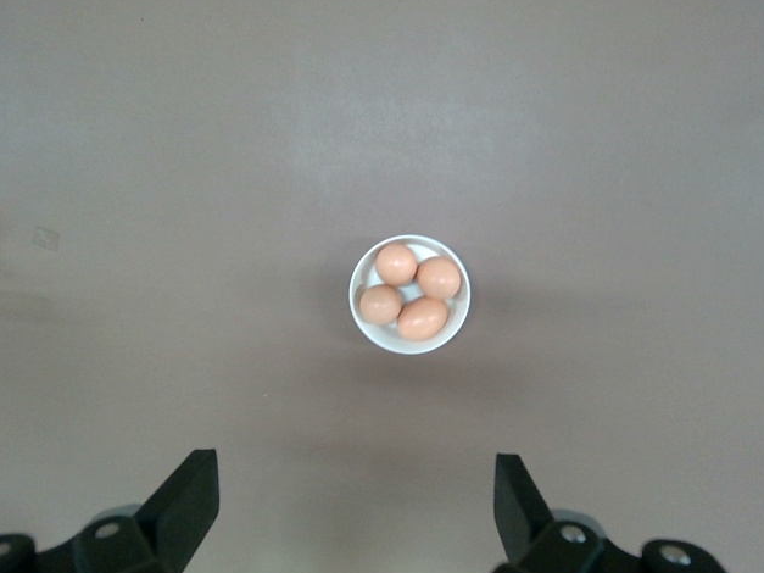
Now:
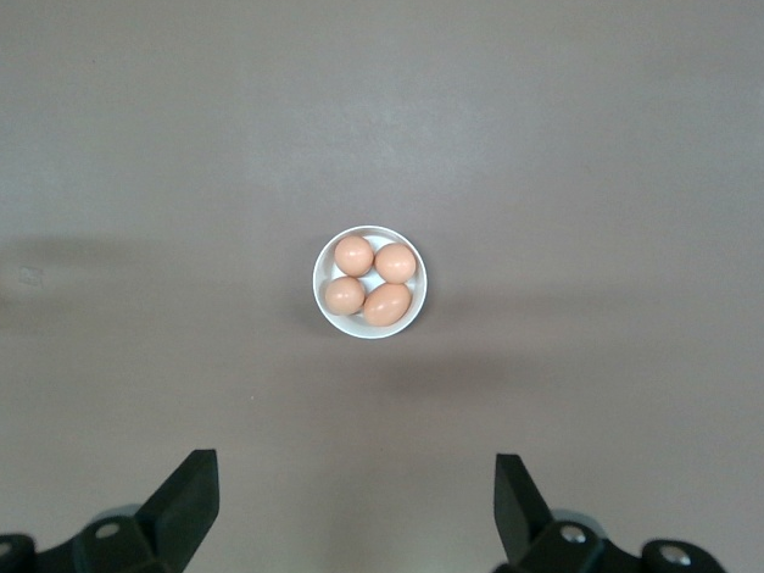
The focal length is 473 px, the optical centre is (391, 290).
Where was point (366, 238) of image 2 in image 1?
[410, 247]
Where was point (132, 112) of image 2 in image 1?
[176, 80]
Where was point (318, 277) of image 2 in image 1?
[356, 282]
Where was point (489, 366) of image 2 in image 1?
[516, 393]
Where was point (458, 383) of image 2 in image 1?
[482, 407]
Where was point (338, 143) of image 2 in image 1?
[392, 142]
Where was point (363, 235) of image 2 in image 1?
[408, 244]
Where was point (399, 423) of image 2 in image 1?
[414, 440]
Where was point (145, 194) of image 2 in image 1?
[179, 168]
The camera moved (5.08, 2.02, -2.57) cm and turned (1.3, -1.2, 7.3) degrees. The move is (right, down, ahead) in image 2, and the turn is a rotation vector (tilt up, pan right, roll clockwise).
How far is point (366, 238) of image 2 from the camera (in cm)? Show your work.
Same point in image 1: (410, 247)
Lens distortion: small
Without the rotation = (410, 247) rotated by (-1.3, 1.2, -7.3) degrees = (415, 255)
Disparity in x = 415 - 366 = 49 px
Pixels from centre = 415 - 391 = 24 px
Depth = (focal length · move right - pixels from centre · move ahead) / disparity = (473 · 5.08 - 24 · (-2.57)) / 49 = (2402.84 - (-61.68)) / 49 = 2464.52 / 49 = 50.3 cm
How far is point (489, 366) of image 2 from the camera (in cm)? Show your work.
Same point in image 1: (516, 393)
Lens distortion: small
Without the rotation = (516, 393) rotated by (-1.3, 1.2, -7.3) degrees = (540, 387)
Disparity in x = 540 - 489 = 51 px
Pixels from centre = 540 - 391 = 149 px
Depth = (focal length · move right - pixels from centre · move ahead) / disparity = (473 · 5.08 - 149 · (-2.57)) / 51 = (2402.84 - (-382.93)) / 51 = 2785.77 / 51 = 54.6 cm
